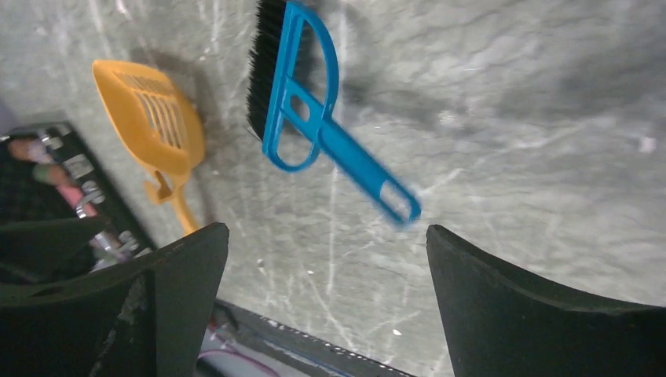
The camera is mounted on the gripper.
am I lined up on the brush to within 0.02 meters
no

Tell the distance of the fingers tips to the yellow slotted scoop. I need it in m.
approximately 0.275 meters

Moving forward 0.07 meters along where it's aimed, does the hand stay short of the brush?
yes

